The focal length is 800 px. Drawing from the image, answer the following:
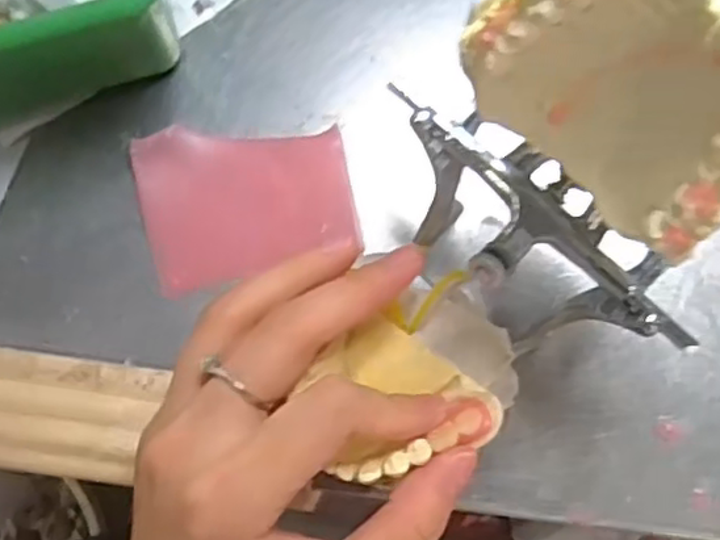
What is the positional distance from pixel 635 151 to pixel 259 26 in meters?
0.181

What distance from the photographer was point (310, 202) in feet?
0.952

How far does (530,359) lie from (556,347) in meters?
0.010

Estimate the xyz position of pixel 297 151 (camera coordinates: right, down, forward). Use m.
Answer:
(-0.022, -0.042, 0.295)

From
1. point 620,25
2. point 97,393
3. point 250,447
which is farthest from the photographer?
point 97,393

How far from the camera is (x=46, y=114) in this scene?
305 mm

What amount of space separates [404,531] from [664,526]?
9.9 cm

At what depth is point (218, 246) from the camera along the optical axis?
0.934 ft

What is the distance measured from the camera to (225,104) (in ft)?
0.995

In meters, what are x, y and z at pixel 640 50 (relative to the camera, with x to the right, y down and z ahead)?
(0.055, -0.043, 0.155)

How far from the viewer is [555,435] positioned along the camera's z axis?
273 mm

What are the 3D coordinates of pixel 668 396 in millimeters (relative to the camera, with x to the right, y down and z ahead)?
(109, 45, 273)

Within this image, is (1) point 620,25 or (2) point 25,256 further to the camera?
(2) point 25,256

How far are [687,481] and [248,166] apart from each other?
0.191 m

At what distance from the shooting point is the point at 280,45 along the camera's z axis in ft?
1.009

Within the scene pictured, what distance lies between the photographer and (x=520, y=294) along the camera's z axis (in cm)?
28.2

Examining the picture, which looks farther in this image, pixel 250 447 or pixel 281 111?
pixel 281 111

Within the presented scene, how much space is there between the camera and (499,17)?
15.9 centimetres

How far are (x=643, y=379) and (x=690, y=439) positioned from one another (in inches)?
1.03

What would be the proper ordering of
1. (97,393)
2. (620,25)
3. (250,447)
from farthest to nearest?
(97,393) > (250,447) > (620,25)

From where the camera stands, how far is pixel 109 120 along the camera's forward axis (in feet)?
0.996

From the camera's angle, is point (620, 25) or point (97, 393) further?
point (97, 393)
